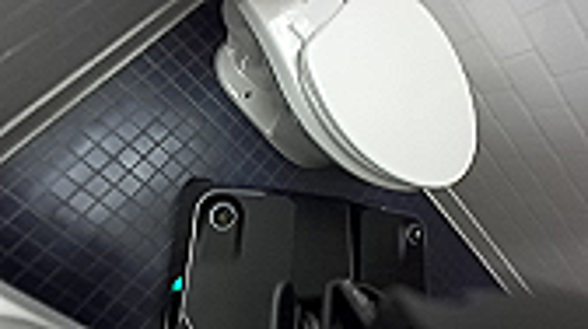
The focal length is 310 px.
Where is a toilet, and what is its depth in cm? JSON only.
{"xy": [341, 78], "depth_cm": 58.5}
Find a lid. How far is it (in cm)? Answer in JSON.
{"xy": [383, 75], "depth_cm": 61.3}
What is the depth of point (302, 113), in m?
0.61
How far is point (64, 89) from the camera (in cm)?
76.5
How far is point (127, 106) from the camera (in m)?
0.87
